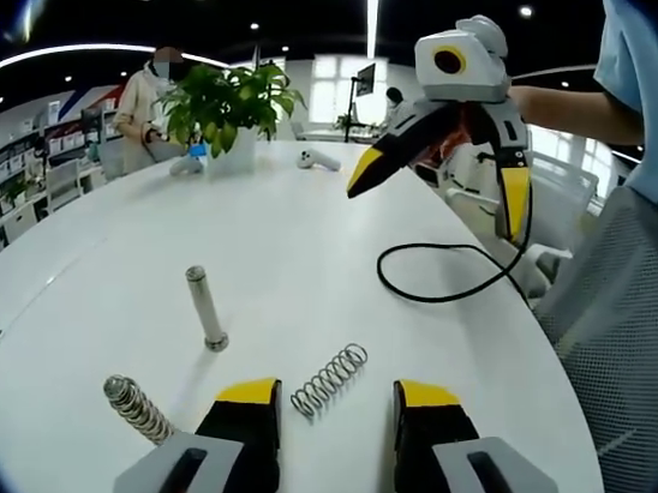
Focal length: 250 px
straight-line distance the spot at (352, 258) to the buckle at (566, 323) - can't see any buckle
pixel of the spring - (330, 380)
the spot at (280, 272) distance to camera - 23.1 cm
